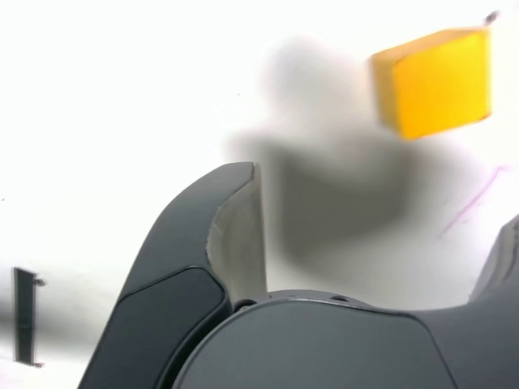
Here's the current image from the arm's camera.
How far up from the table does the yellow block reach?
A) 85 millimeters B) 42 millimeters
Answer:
B)
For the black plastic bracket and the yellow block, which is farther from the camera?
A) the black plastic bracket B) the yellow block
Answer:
A)
